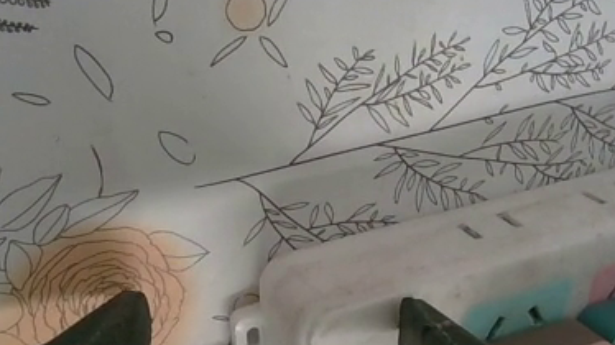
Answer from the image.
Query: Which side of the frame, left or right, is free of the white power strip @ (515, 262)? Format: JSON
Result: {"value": "left"}
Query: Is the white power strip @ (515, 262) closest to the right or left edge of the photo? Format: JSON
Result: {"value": "right"}
